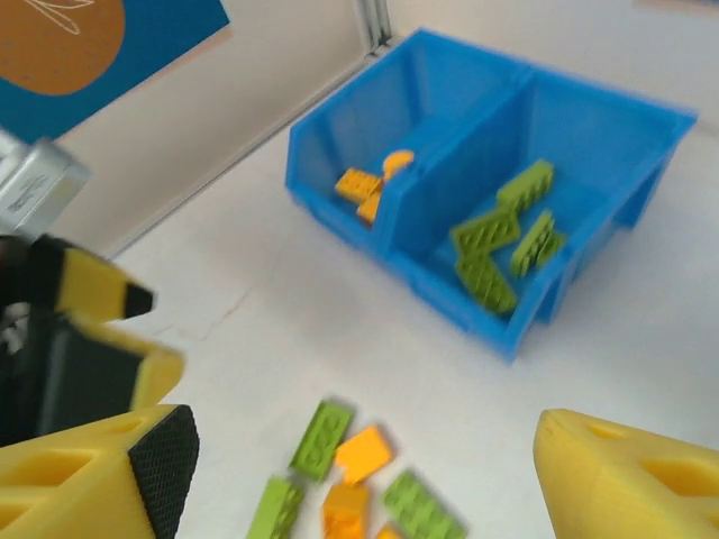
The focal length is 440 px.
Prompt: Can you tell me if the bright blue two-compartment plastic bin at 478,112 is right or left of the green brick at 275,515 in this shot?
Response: right

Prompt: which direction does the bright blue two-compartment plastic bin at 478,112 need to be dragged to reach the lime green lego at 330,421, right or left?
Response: left

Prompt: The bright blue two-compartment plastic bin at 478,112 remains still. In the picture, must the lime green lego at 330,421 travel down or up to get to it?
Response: up

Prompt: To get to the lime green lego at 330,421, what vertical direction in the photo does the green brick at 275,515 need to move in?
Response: up

